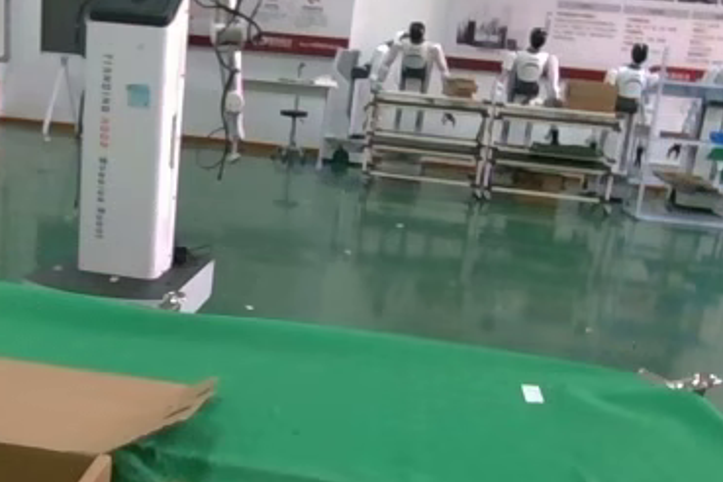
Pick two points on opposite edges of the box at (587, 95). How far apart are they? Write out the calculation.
Actual size ≈ 36.3 cm
Edge pixels: (566, 93), (616, 99)
Size in pixels = √((616 - 566)² + (99 - 93)²) = 50 px
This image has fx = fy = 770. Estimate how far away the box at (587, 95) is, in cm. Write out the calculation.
Distance from the camera = focal length · actual size / size in pixels = 770 · 36.3 / 50 = 559.0 cm
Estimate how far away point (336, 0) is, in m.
6.384
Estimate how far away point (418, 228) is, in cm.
488.0
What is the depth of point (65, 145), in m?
6.591
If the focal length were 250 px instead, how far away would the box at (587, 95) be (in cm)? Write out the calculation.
Distance from the camera = focal length · actual size / size in pixels = 250 · 36.3 / 50 = 181.5 cm
